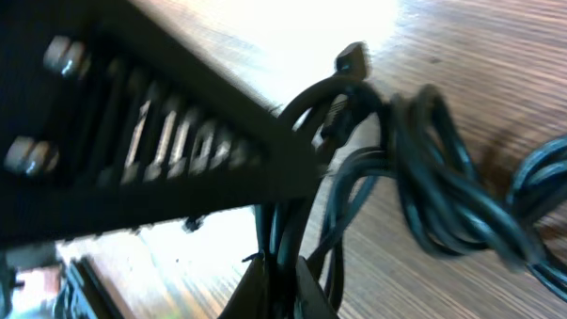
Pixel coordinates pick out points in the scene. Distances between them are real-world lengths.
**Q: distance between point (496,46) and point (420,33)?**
Estimated: 38 millimeters.

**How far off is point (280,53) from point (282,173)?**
I'd say 168 millimeters.

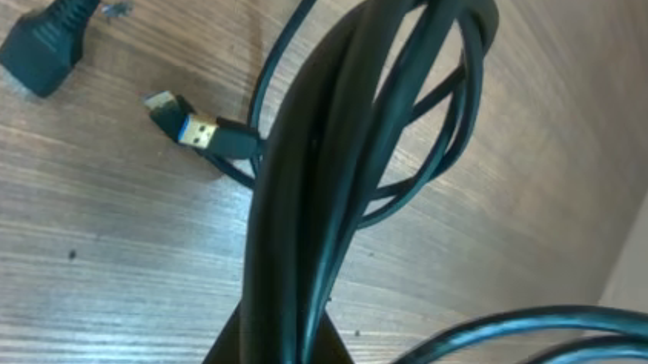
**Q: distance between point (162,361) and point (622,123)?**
Estimated: 618 millimeters.

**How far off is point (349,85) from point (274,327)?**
I'd say 36 millimeters.

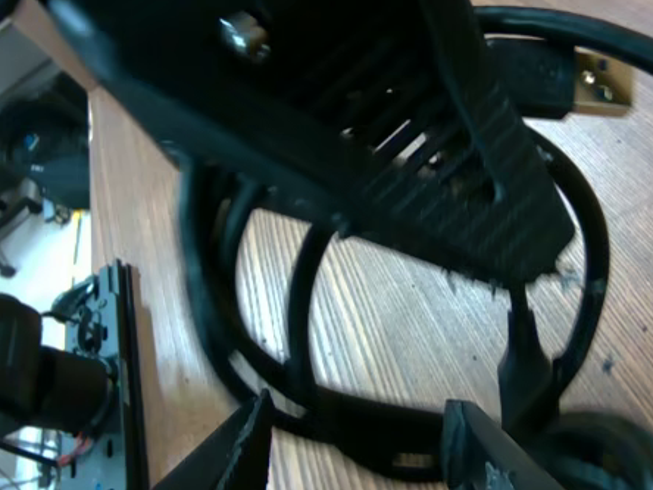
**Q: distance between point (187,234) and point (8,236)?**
Estimated: 2655 millimeters.

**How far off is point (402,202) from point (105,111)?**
I'd say 762 millimeters.

